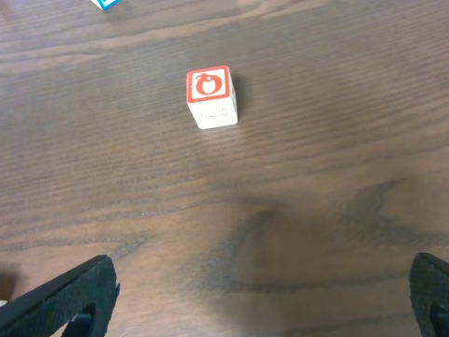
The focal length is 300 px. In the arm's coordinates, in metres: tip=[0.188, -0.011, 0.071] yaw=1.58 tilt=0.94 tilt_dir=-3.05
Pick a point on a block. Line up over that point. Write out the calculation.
Block: pixel (210, 85)
Spot straight below the gripper: (275, 303)
Gap right in the image ≈ -0.040 m
Gap up in the image ≈ 0.133 m
Image right, in the arm's axes = (cos(yaw), sin(yaw)) = (cos(1.58), sin(1.58)) = (-0.009, 1.000)
Image up, in the arm's axes = (-sin(yaw), cos(yaw)) = (-1.000, -0.009)
Move = gap right · image right + gap up · image up = -0.040 · (-0.009, 1.000) + 0.133 · (-1.000, -0.009) = (-0.133, -0.041) m
New position = tip + move = (0.188, -0.011) + (-0.133, -0.041) = (0.055, -0.052) m
Distance to move = √((-0.133)² + (-0.041)²) = 0.139 m
Already lined up (within 0.02 m)? 0.139 ≥ 0.02, so no
